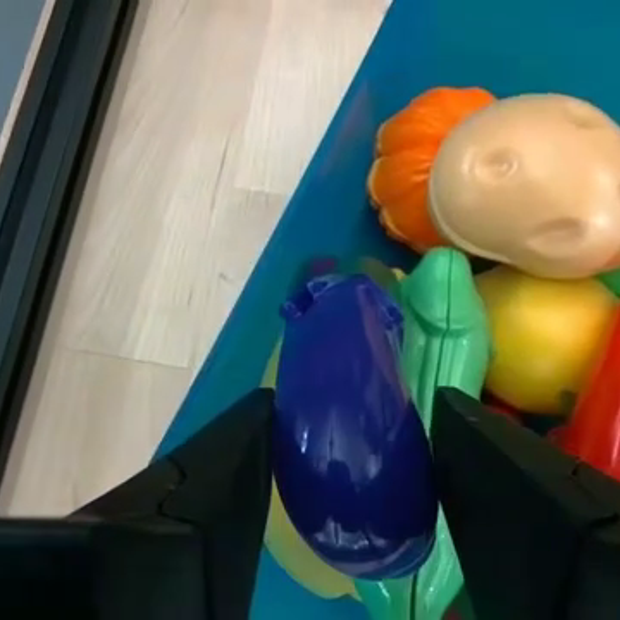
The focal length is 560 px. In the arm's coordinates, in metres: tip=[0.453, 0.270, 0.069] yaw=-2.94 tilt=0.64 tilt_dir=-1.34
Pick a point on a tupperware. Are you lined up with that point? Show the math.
Tupperware: pixel (264, 328)
Spot straight below the gripper: (356, 413)
Offset right in the image: about -0.020 m
Offset up in the image: about 0.019 m
Image right, in the arm's axes = (cos(yaw), sin(yaw)) = (cos(-2.94), sin(-2.94)) = (-0.980, -0.200)
Image up, in the arm's axes = (-sin(yaw), cos(yaw)) = (0.200, -0.980)
Move = offset right * image right + offset up * image up = -0.020 * (-0.980, -0.200) + 0.019 * (0.200, -0.980) = (0.023, -0.015) m
Target = tip + move = (0.453, 0.270) + (0.023, -0.015) = (0.476, 0.255) m
Distance to move = sqrt(0.023^2 + (-0.015)^2) = 0.027 m
Lined up (within 0.02 m)? 0.027 >= 0.02, so no
